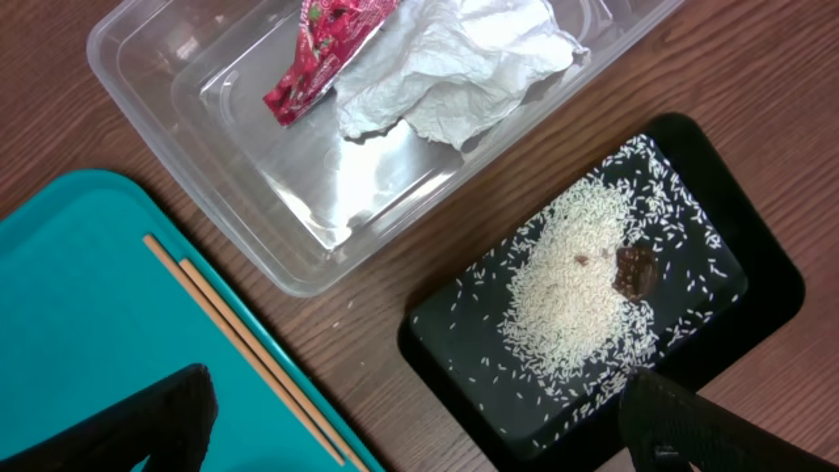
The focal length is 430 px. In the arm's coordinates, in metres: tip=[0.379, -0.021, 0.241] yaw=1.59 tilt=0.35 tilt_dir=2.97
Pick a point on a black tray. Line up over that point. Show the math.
Black tray: pixel (764, 283)
Where the gripper would land: (395, 251)
Offset right in the image ≈ 0.303 m
Offset up in the image ≈ -0.024 m
Image right, in the arm's axes = (cos(yaw), sin(yaw)) = (cos(1.59), sin(1.59)) = (-0.019, 1.000)
Image up, in the arm's axes = (-sin(yaw), cos(yaw)) = (-1.000, -0.019)
Move = offset right * image right + offset up * image up = 0.303 * (-0.019, 1.000) + (-0.024) * (-1.000, -0.019) = (0.018, 0.303) m
New position = tip + move = (0.379, -0.021) + (0.018, 0.303) = (0.397, 0.282) m
Length of the move = sqrt(0.018^2 + 0.303^2) = 0.304 m
Lined up before moving (within 0.02 m)? 0.304 >= 0.02, so no
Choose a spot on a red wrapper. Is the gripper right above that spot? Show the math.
Red wrapper: pixel (338, 21)
Where the gripper would land: (395, 251)
Offset right in the image ≈ -0.039 m
Offset up in the image ≈ 0.161 m
Image right, in the arm's axes = (cos(yaw), sin(yaw)) = (cos(1.59), sin(1.59)) = (-0.019, 1.000)
Image up, in the arm's axes = (-sin(yaw), cos(yaw)) = (-1.000, -0.019)
Move = offset right * image right + offset up * image up = -0.039 * (-0.019, 1.000) + 0.161 * (-1.000, -0.019) = (-0.160, -0.042) m
New position = tip + move = (0.379, -0.021) + (-0.160, -0.042) = (0.219, -0.063) m
Length of the move = sqrt((-0.160)^2 + (-0.042)^2) = 0.165 m
Lined up (within 0.02 m)? 0.165 >= 0.02, so no
